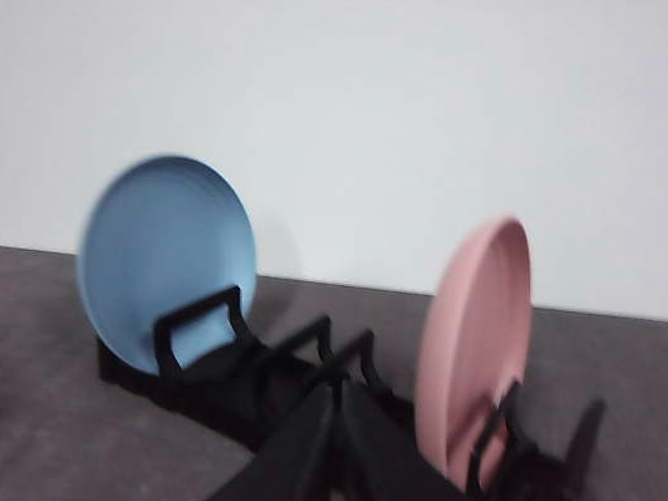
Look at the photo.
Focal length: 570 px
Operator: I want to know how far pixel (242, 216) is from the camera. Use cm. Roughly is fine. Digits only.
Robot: 58
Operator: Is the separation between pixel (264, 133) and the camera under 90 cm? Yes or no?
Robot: yes
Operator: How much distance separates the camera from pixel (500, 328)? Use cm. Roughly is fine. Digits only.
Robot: 45
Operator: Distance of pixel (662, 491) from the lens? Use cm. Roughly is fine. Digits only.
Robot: 44
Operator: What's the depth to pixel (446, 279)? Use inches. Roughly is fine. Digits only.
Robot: 13
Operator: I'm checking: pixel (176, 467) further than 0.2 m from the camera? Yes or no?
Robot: yes
